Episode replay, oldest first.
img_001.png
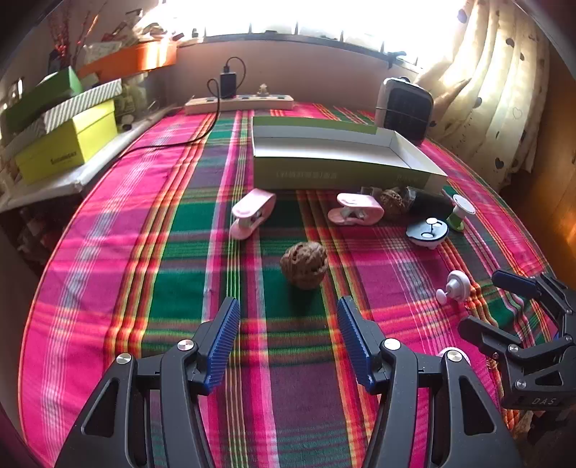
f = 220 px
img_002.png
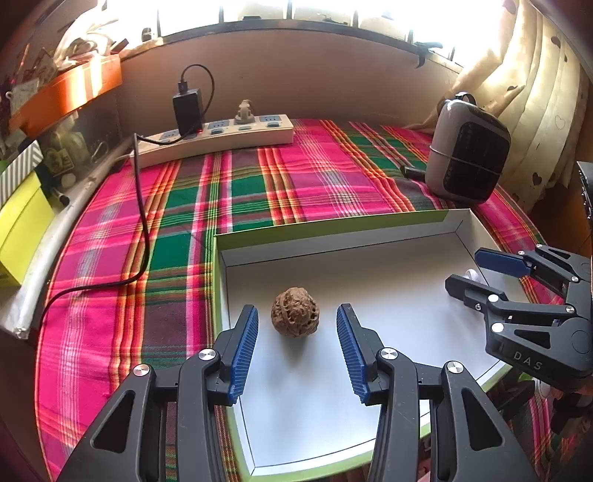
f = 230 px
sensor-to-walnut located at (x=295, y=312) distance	121 millimetres
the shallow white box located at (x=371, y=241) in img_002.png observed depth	183 millimetres
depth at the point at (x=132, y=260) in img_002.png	166 millimetres
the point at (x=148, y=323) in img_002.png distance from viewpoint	135 millimetres
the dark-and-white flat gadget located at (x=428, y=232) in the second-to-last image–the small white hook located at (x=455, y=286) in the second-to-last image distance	56 millimetres
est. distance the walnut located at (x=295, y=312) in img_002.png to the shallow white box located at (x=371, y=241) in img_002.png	97 millimetres
